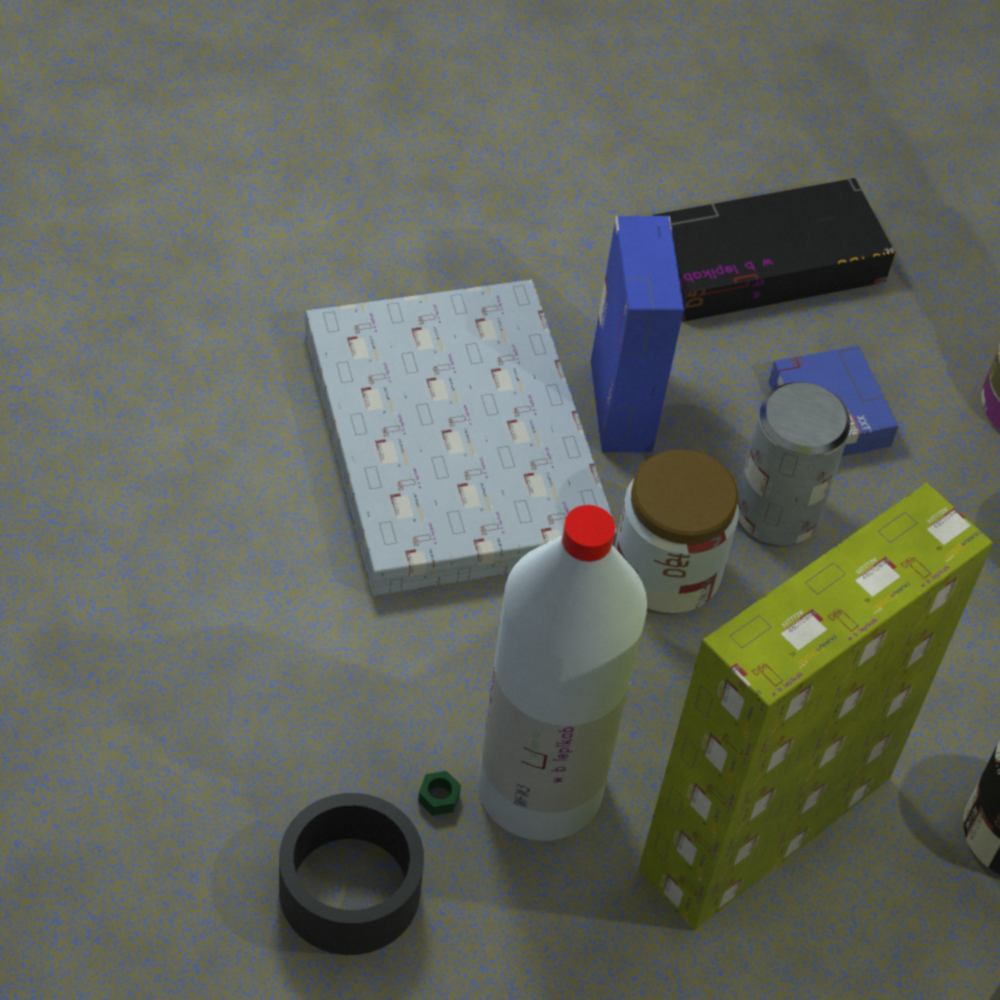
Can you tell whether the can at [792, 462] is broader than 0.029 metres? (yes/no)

Yes.

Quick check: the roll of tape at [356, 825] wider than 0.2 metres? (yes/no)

No.

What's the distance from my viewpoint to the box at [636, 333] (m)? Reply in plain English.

Roughly 1.67 metres from the viewpoint.

